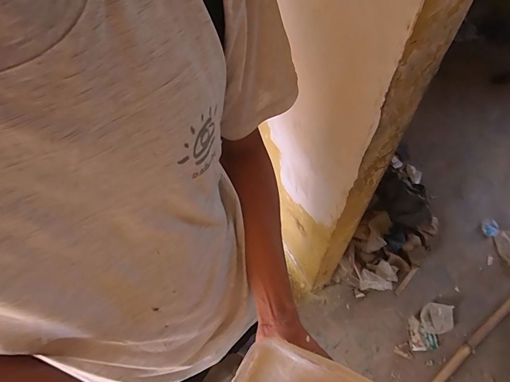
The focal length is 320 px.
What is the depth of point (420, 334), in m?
1.37
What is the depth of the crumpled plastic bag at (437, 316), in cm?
140.8
